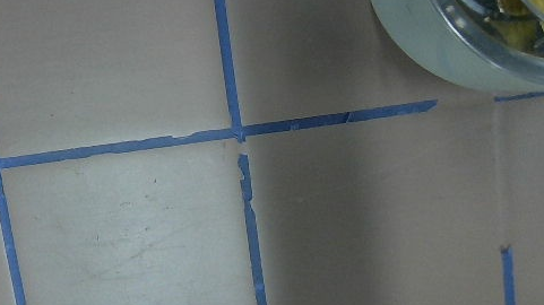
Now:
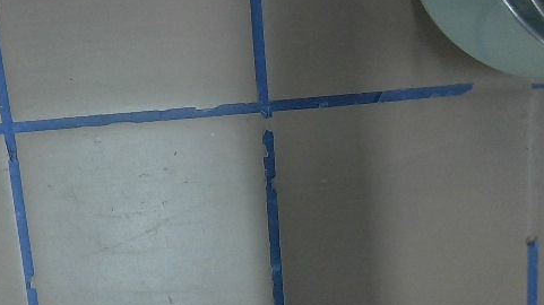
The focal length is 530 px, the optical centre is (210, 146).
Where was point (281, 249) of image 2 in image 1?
[262, 268]
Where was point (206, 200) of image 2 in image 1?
[187, 224]
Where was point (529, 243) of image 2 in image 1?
[503, 250]
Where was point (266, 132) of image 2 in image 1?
[241, 156]
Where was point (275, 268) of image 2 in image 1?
[258, 287]
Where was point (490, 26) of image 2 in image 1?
[442, 48]
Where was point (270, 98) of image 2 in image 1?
[243, 124]
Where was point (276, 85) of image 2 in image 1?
[248, 110]
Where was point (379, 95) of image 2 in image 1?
[347, 115]
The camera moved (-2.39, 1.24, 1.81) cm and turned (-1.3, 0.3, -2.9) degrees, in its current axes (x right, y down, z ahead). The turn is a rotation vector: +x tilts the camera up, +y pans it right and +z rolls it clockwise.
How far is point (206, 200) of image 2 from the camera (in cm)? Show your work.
Same point in image 1: (187, 224)
Lens distortion: small
With the camera's turn undone = (187, 224) rotated by (1.3, -0.3, 2.9) degrees = (181, 210)
Disparity in x = 181 − 206 = -25 px
Pixels from centre = 181 − 210 = -29 px
Depth = (focal length × move right − pixels from centre × move ahead) / disparity = (530 × (-2.39) − (-29) × 1.81) / (-25) = (-1266.7 − (-52.49)) / (-25) = -1214.21 / (-25) = 48.6 cm
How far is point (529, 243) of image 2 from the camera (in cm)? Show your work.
Same point in image 1: (503, 250)
Lens distortion: small
With the camera's turn undone = (503, 250) rotated by (1.3, -0.3, 2.9) degrees = (493, 252)
Disparity in x = 493 − 529 = -36 px
Pixels from centre = 493 − 210 = 283 px
Depth = (focal length × move right − pixels from centre × move ahead) / disparity = (530 × (-2.39) − 283 × 1.81) / (-36) = (-1266.7 − 512.23) / (-36) = -1778.93 / (-36) = 49.4 cm
